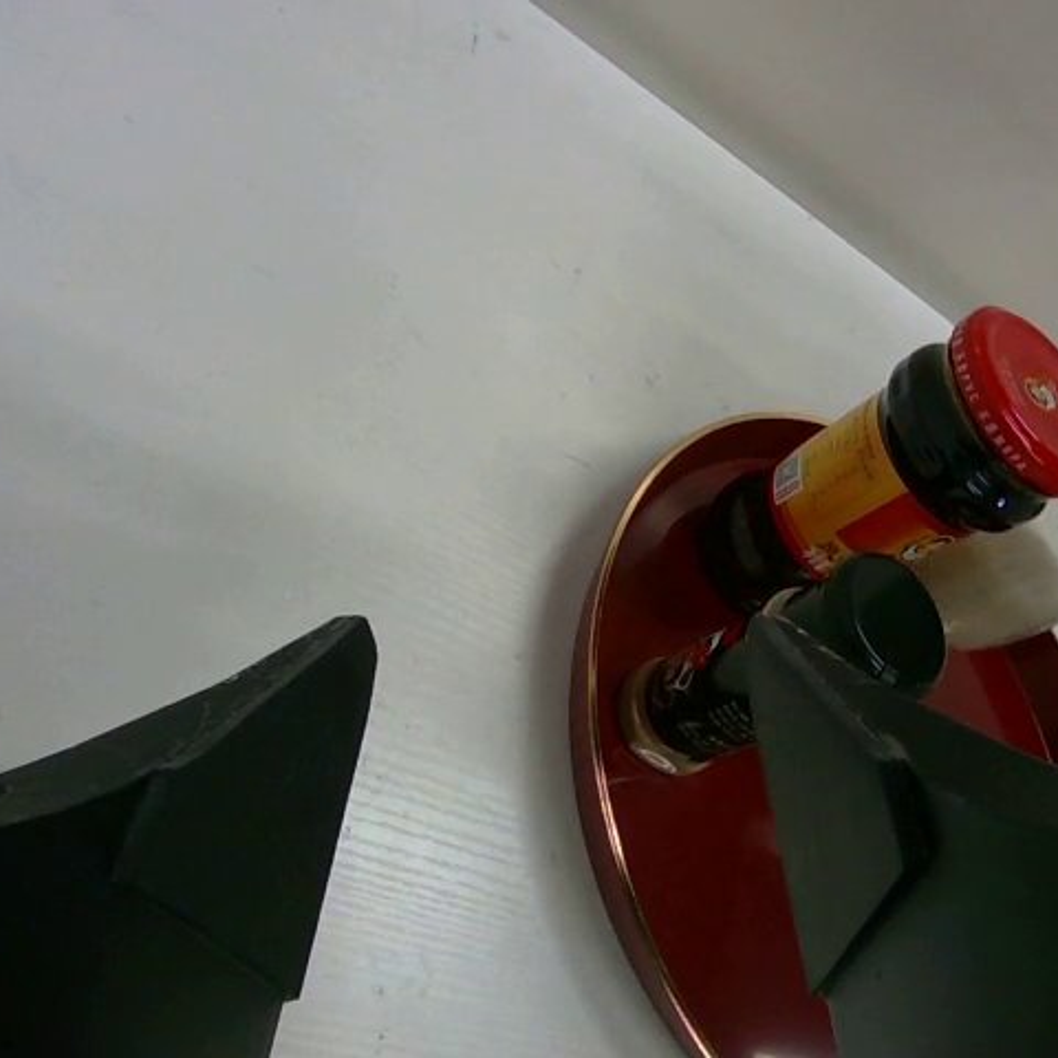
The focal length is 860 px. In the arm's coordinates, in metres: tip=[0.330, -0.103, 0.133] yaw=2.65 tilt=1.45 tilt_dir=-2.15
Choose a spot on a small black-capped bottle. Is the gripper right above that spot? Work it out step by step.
Small black-capped bottle: pixel (713, 697)
Where the gripper would land: (320, 791)
Gap right in the picture ≈ 0.099 m
Gap up in the picture ≈ 0.031 m
Picture right, in the arm's axes = (cos(yaw), sin(yaw)) = (cos(2.65), sin(2.65)) = (-0.882, 0.472)
Picture up, in the arm's axes = (-sin(yaw), cos(yaw)) = (-0.472, -0.882)
Move = gap right * picture right + gap up * picture up = 0.099 * (-0.882, 0.472) + 0.031 * (-0.472, -0.882) = (-0.102, 0.019) m
New position = tip + move = (0.330, -0.103) + (-0.102, 0.019) = (0.228, -0.084) m
Distance to move = sqrt((-0.102)^2 + 0.019^2) = 0.104 m
Lined up (within 0.02 m)? 0.104 >= 0.02, so no
